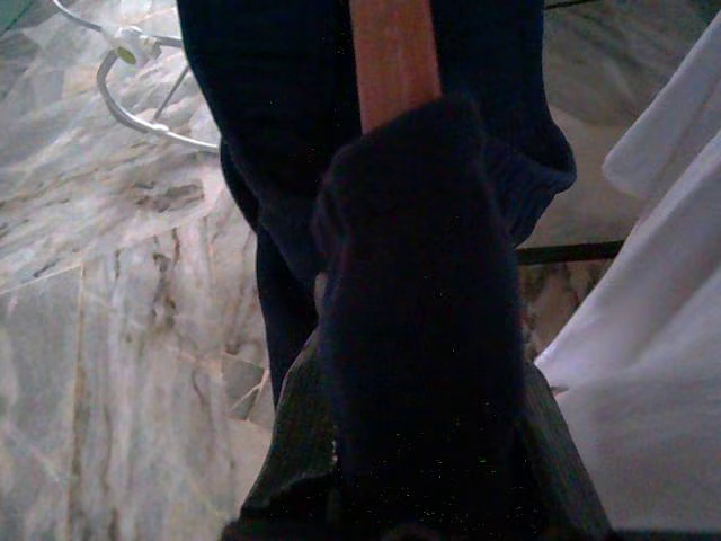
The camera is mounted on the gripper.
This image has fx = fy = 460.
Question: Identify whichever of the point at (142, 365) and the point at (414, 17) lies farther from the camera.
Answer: point at (142, 365)

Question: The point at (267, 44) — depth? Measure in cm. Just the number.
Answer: 11.4

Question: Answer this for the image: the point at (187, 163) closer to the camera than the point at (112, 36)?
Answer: no

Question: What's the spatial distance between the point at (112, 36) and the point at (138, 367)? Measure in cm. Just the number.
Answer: 62.9

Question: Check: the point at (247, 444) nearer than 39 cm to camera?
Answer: no

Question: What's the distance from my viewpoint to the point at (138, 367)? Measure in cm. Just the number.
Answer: 88.3

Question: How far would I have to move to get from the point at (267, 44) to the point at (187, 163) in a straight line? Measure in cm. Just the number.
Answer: 107.5

